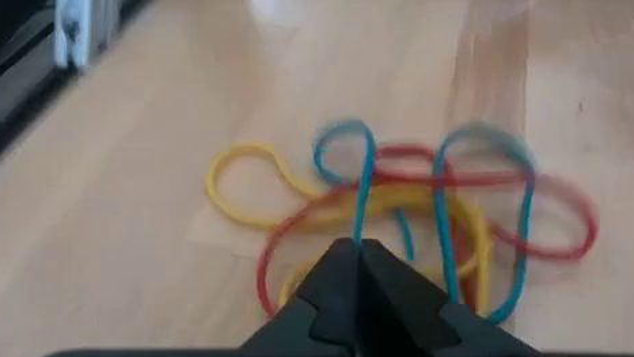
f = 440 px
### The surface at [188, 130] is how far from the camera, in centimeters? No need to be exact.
16

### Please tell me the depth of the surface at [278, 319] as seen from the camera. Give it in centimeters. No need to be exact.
7

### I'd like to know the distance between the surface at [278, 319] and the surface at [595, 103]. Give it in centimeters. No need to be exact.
13

